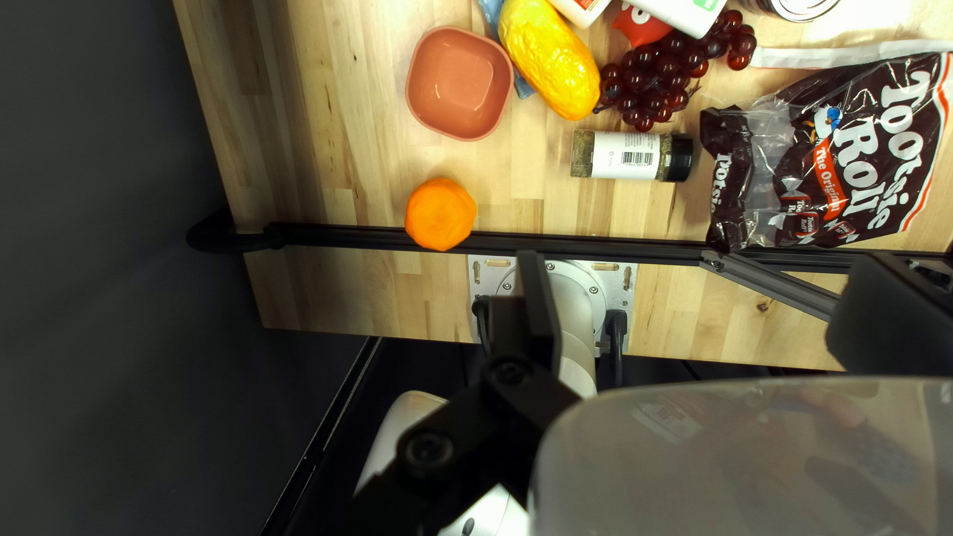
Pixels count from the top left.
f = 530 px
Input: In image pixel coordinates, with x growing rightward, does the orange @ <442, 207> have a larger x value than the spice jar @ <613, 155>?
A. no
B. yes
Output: A
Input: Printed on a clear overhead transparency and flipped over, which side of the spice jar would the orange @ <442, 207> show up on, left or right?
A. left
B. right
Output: B
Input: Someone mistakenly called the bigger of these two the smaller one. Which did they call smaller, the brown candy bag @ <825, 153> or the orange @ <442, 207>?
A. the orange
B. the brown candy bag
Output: B
